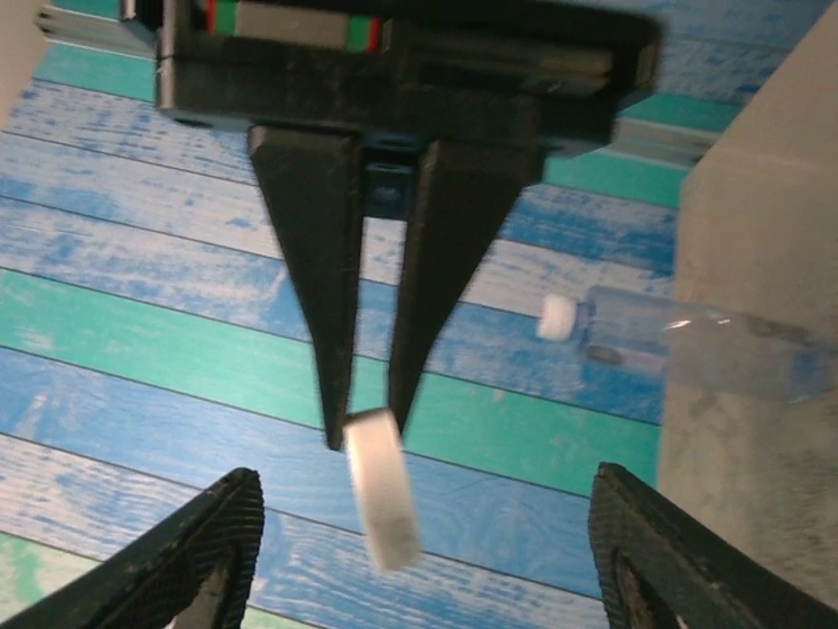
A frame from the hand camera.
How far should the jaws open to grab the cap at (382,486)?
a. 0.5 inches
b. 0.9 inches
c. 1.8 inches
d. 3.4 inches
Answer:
a
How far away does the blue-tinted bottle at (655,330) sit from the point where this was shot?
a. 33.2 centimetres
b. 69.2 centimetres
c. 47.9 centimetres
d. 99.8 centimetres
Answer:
a
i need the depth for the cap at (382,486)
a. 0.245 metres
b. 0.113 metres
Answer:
b
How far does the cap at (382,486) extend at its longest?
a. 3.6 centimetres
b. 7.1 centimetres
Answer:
a
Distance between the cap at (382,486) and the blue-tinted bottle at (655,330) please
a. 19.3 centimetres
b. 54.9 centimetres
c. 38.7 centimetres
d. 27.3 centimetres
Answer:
d
